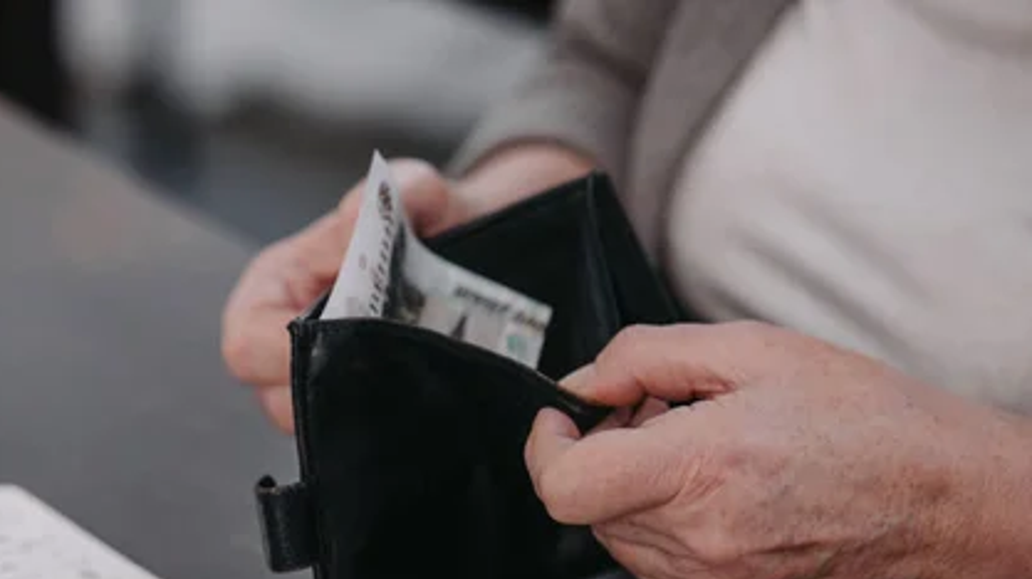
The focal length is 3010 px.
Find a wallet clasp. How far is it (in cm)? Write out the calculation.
Position in the image: (285, 525)
Edge pixels: (273, 478), (295, 570)
Size in the image = sqrt((295 - 273)^2 + (570 - 478)^2) = 95 px
Physical size ≈ 2.3 cm
Distance = focal length * physical size / size in the image = 3010 * 2.3 / 95 = 72.9 cm
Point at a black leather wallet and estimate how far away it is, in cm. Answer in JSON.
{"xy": [451, 441], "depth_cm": 74.4}
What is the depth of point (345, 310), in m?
0.722
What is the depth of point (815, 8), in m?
0.906
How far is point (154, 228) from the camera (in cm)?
107.9
